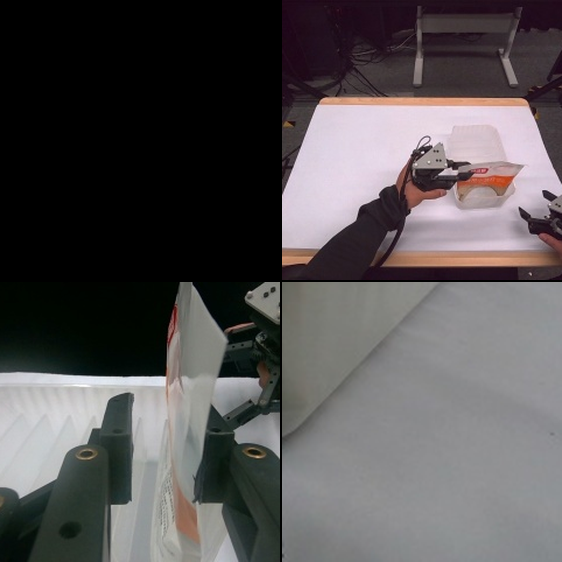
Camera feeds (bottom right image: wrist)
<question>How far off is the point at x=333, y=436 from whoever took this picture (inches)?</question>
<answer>6.4 in.</answer>
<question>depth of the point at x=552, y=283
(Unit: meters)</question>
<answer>0.275 m.</answer>
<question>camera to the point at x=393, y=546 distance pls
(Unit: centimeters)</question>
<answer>13.5 cm.</answer>
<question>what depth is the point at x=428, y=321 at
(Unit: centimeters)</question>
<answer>22.3 cm.</answer>
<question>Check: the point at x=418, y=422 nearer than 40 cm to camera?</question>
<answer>Yes.</answer>
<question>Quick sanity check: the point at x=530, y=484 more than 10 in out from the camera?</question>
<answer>No.</answer>
